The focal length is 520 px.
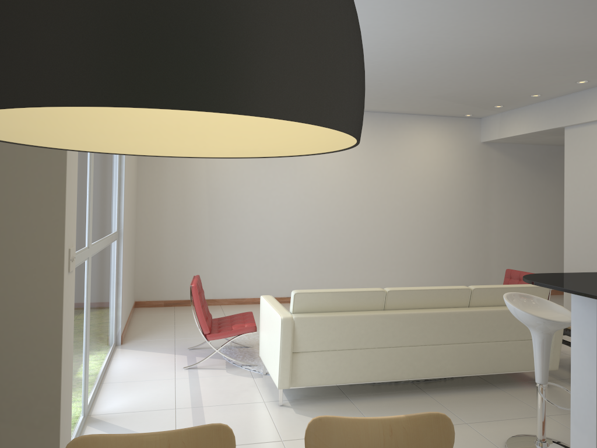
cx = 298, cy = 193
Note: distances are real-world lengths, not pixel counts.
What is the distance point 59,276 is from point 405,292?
2.85 meters

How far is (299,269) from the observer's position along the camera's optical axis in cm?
842

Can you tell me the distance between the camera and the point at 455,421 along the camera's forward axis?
152 inches

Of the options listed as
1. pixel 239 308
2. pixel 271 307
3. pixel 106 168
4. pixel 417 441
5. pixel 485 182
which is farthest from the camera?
pixel 485 182

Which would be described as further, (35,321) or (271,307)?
(271,307)

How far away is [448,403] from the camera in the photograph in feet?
13.8

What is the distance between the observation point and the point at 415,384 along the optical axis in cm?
466

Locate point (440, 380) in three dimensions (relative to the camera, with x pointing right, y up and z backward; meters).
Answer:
(1.31, -1.73, -4.76)

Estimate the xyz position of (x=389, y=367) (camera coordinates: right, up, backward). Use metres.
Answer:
(0.75, -1.43, -4.26)

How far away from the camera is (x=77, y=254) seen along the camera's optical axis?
10.9ft

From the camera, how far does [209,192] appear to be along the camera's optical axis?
8.09 metres

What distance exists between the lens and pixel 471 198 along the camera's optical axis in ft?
30.1

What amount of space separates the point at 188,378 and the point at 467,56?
4275 mm

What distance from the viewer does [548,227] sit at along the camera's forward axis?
9543 mm

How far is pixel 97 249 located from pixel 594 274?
357 centimetres

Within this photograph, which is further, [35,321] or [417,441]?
[35,321]

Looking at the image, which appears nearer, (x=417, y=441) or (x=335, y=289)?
(x=417, y=441)

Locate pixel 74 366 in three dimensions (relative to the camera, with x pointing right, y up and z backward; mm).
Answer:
(-1456, -1123, -3362)

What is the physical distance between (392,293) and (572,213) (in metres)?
4.30

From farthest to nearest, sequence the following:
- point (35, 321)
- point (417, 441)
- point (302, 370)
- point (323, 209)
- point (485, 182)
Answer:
point (485, 182), point (323, 209), point (302, 370), point (35, 321), point (417, 441)

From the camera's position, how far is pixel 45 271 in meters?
2.17

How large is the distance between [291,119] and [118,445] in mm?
1447

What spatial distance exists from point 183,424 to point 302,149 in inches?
132
